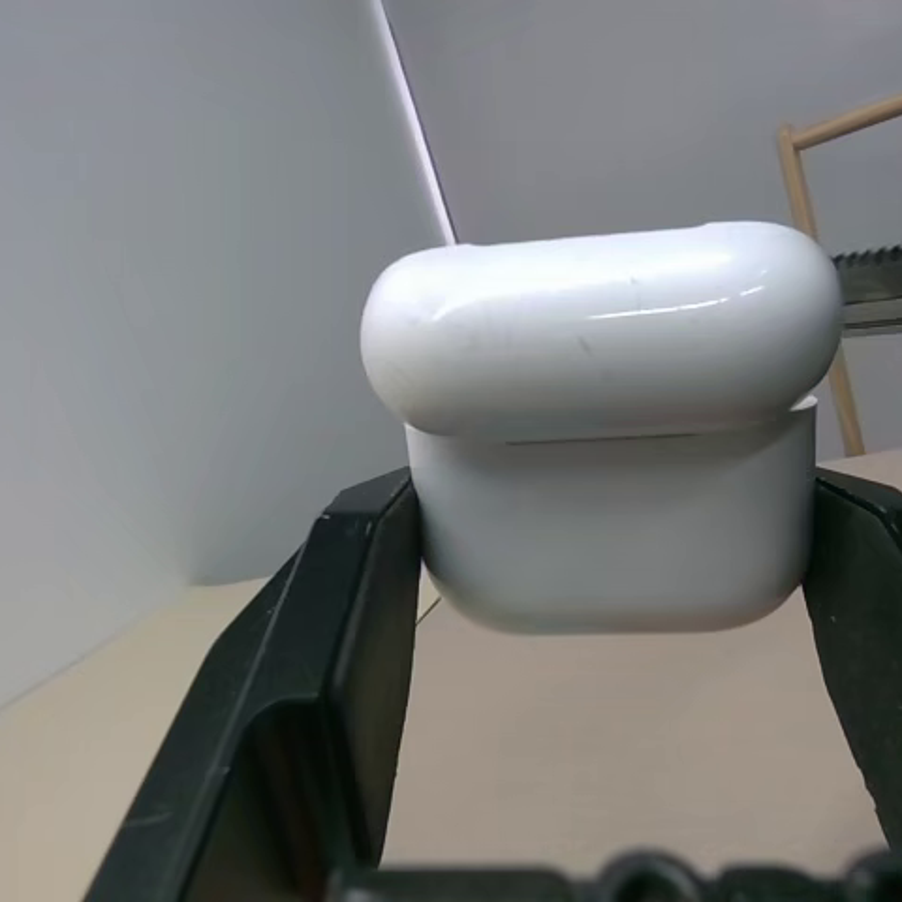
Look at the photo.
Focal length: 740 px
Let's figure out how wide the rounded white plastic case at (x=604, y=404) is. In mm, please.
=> around 45 mm
